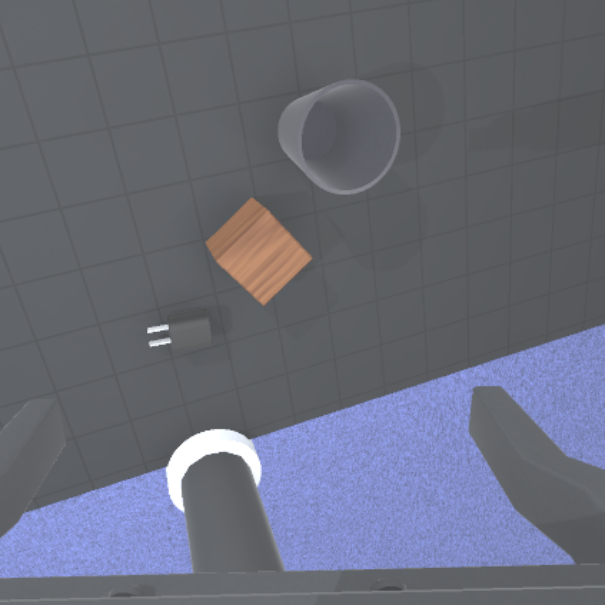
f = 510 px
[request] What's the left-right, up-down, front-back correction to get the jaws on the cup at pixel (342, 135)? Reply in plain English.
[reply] Roughly 0.059m right, 0.043m up and 0.325m forward.
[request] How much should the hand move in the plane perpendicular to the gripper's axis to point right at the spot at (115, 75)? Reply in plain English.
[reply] It needs 0.111m left and 0.086m up.
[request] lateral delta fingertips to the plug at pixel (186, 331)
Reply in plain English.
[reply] Just about 0.068m left.
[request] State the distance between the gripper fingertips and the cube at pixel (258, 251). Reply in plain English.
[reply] Distance is 0.267m.
